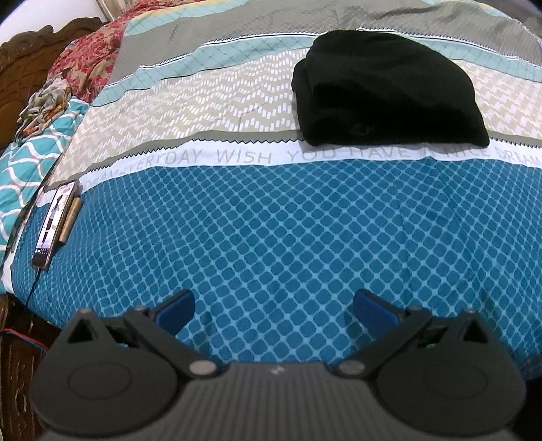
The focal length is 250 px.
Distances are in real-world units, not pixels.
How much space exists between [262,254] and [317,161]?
112mm

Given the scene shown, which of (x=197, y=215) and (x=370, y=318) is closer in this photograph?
(x=370, y=318)

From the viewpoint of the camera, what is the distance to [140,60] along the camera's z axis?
0.500m

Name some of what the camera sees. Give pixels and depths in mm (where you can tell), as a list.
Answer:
- phone (54,224)
- black pants (386,92): 191 mm
- bedspread (271,221): 219 mm

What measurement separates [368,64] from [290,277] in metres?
0.243

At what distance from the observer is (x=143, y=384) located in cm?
4.7

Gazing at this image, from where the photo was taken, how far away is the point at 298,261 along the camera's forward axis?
0.638ft

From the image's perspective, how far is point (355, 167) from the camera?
22.9 cm

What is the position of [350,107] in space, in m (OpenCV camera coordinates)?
(0.070, -0.118, 0.212)

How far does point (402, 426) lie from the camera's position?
1.39 inches

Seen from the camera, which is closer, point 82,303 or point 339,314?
point 339,314

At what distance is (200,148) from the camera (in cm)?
27.8

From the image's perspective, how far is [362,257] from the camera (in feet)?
0.603

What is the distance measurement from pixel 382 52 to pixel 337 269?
274 millimetres

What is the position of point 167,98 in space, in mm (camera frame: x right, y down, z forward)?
(-216, -262, 411)

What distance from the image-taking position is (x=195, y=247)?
0.714 feet

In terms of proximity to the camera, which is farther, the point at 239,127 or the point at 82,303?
the point at 239,127

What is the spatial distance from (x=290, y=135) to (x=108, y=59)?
2.468 ft
